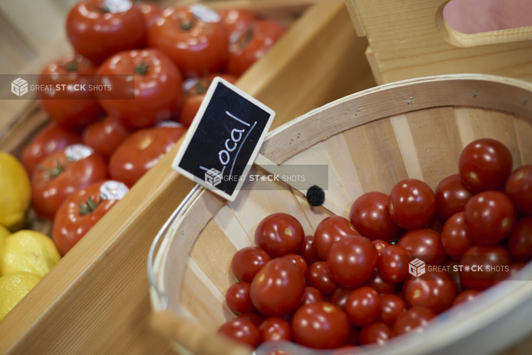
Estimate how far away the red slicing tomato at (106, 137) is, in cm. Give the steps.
Opposite edges: (118, 120), (92, 148)
True size ≈ 3.4 cm
Size in the image = sqrt((118 - 92)^2 + (148 - 120)^2) = 38 px
Focal length ≈ 660 px
Depth = focal length * true size / size in the image = 660 * 3.4 / 38 = 59.1 cm
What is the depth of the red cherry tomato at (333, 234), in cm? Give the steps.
Opposite edges: (316, 252), (352, 225)
True size ≈ 2.7 cm
Size in the image = sqrt((352 - 316)^2 + (252 - 225)^2) = 45 px
Depth = focal length * true size / size in the image = 660 * 2.7 / 45 = 39.6 cm
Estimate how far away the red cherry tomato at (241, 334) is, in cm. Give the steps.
Opposite edges: (220, 326), (259, 342)
True size ≈ 2.3 cm
Size in the image = sqrt((259 - 220)^2 + (342 - 326)^2) = 42 px
Depth = focal length * true size / size in the image = 660 * 2.3 / 42 = 36.1 cm
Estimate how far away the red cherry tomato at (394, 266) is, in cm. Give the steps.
Opposite edges: (394, 244), (394, 283)
True size ≈ 2.3 cm
Size in the image = 283 - 244 = 39 px
Depth = focal length * true size / size in the image = 660 * 2.3 / 39 = 38.9 cm
